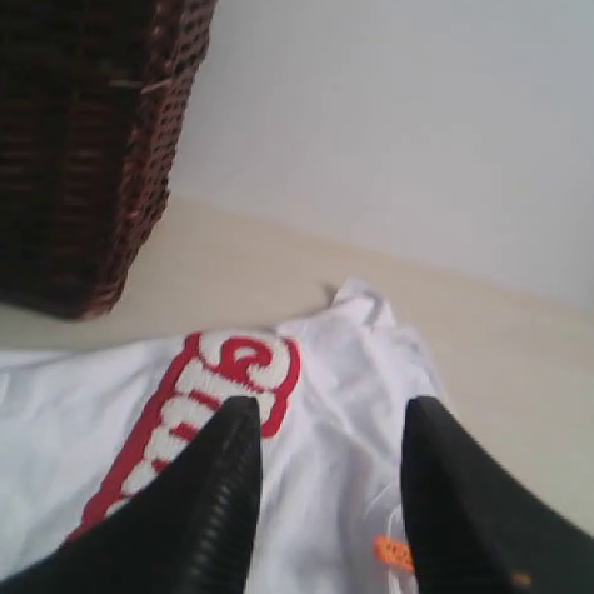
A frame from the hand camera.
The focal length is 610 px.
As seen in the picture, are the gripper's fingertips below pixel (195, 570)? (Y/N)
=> N.
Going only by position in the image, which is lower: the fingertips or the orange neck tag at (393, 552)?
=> The orange neck tag at (393, 552).
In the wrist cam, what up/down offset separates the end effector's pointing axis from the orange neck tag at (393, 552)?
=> Down by 207 millimeters.
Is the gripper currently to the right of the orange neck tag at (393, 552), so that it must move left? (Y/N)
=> N.
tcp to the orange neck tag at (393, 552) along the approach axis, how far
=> 180 millimeters.
